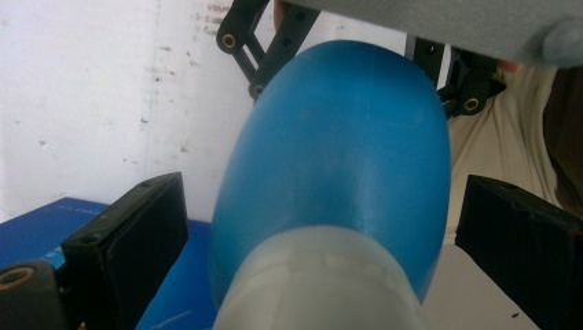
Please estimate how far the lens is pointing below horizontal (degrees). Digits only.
76

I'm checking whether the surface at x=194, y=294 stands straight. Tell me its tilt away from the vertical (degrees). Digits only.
0

